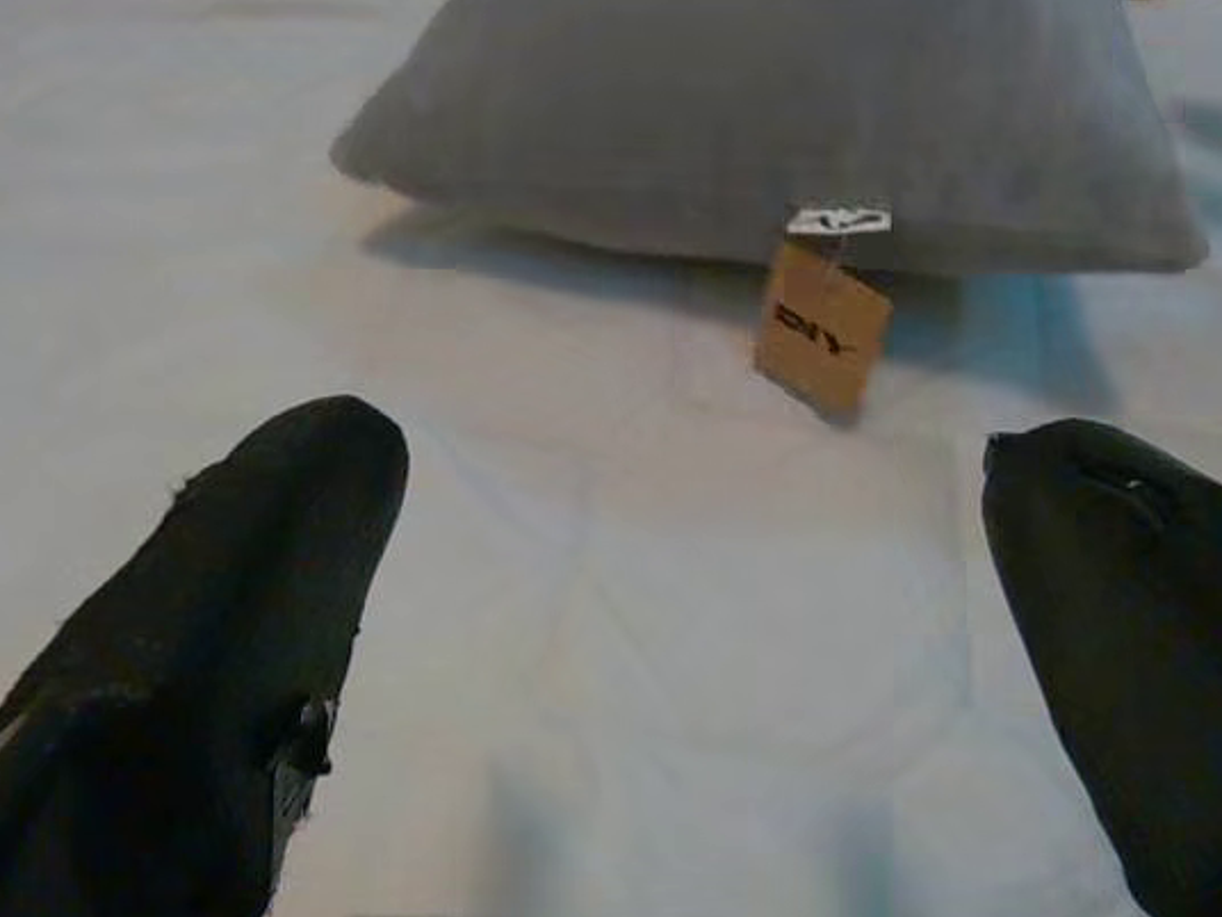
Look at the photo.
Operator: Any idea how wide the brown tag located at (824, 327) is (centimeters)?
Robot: 3.8
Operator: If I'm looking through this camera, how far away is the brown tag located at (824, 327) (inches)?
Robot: 11.4
